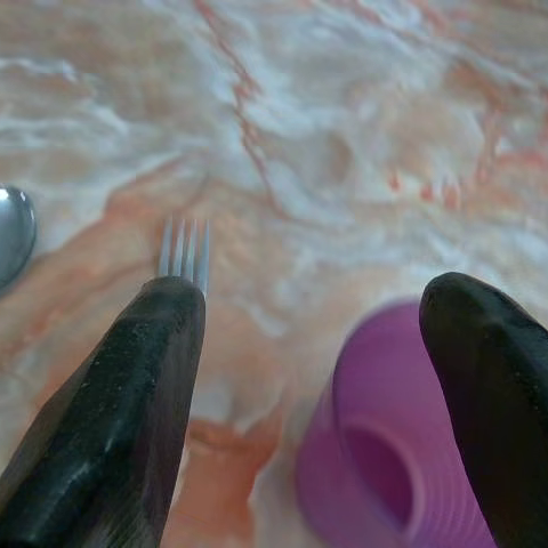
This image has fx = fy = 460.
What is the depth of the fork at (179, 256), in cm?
23.0
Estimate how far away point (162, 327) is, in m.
0.074
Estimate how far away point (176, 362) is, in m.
0.075
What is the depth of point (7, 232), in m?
0.207
